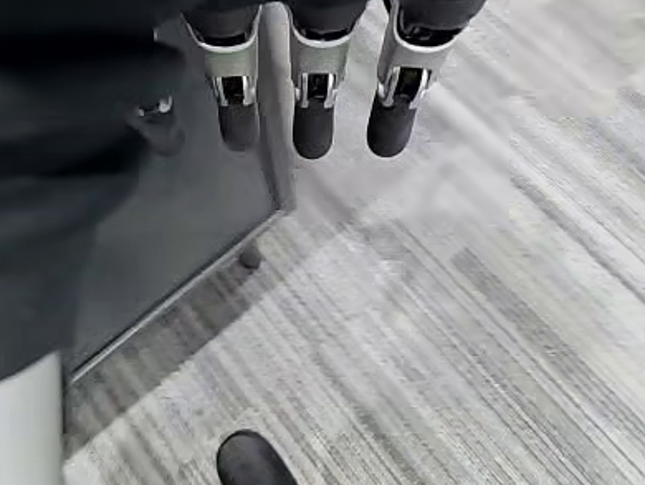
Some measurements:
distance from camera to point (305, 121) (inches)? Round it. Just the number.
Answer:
7
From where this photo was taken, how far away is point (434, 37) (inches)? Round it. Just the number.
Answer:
5
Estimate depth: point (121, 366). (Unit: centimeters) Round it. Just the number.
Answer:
59
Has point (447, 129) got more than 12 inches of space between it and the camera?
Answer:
Yes.
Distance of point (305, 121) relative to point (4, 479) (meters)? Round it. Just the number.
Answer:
0.13
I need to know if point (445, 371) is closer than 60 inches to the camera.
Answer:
Yes.
